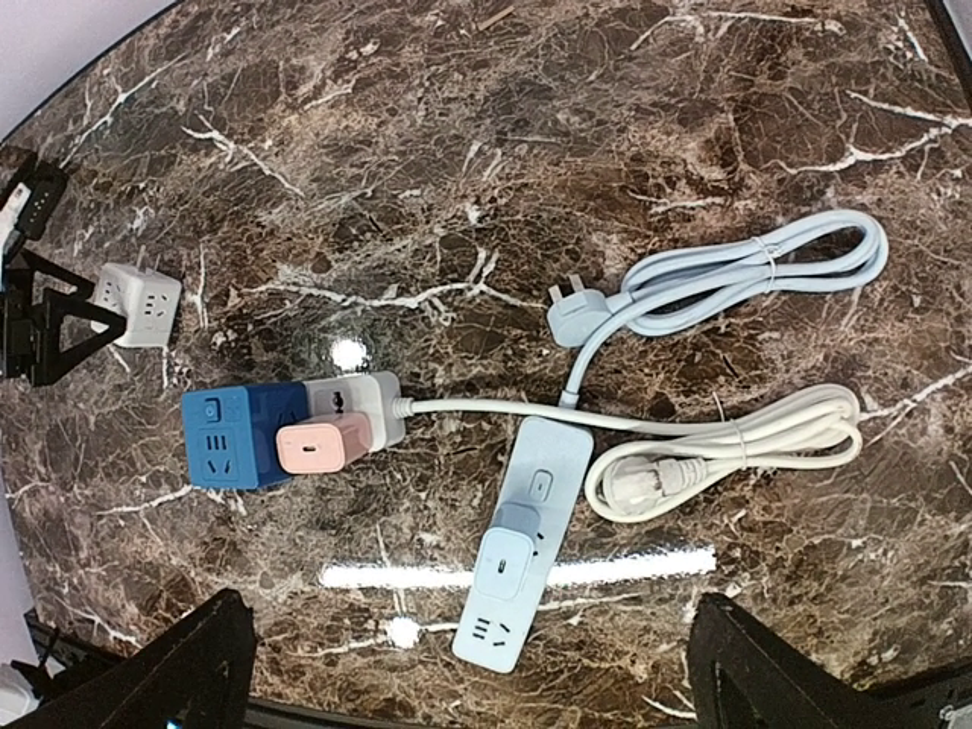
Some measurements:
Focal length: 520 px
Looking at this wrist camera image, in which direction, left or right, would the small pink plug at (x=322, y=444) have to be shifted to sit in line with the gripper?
right
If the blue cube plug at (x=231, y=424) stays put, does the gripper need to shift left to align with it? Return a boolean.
True
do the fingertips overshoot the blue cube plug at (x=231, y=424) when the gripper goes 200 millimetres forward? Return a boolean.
True
